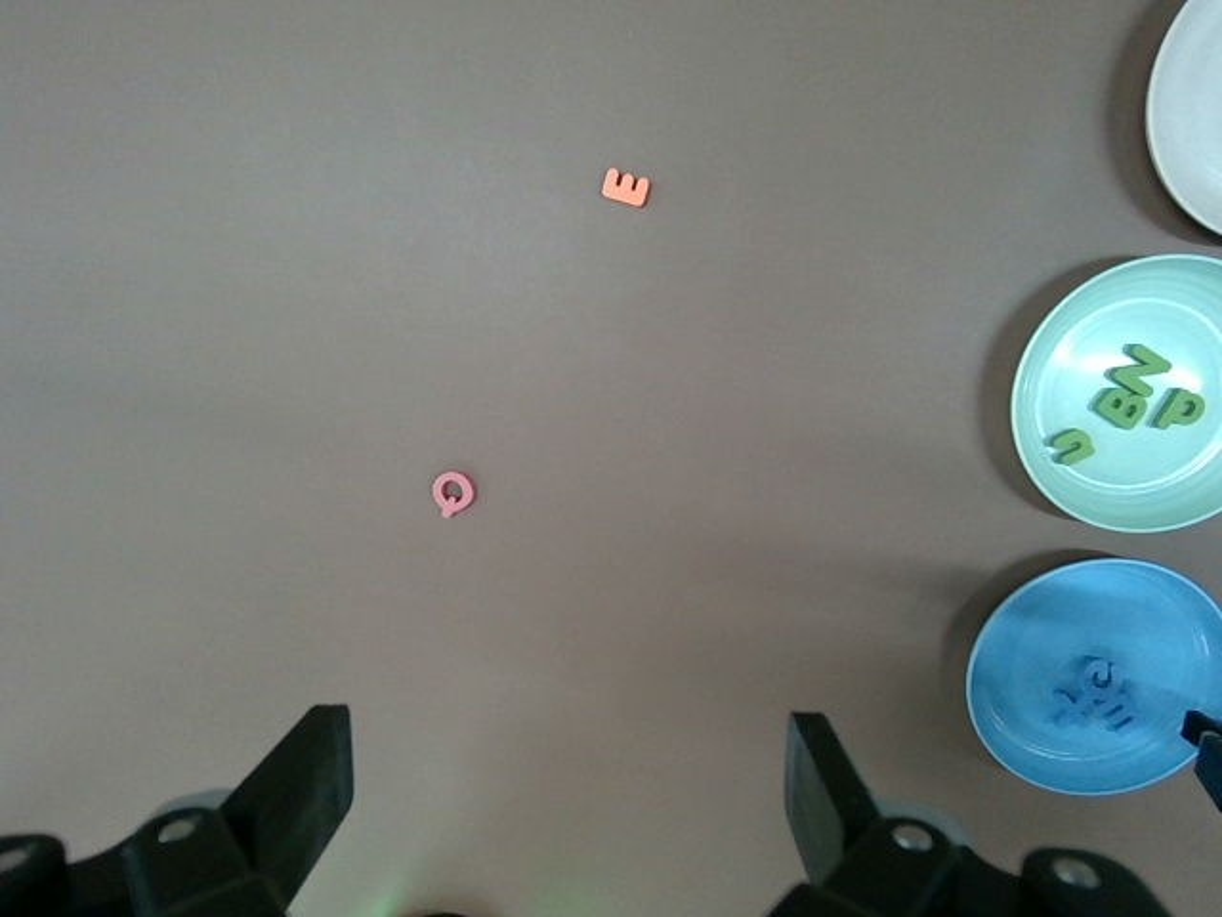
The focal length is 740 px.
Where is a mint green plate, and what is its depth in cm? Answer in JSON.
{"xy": [1152, 476], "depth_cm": 54.8}
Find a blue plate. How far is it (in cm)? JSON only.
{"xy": [1089, 669], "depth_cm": 58.0}
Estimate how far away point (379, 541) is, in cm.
61.6
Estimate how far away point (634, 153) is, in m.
0.54
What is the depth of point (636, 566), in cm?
60.2
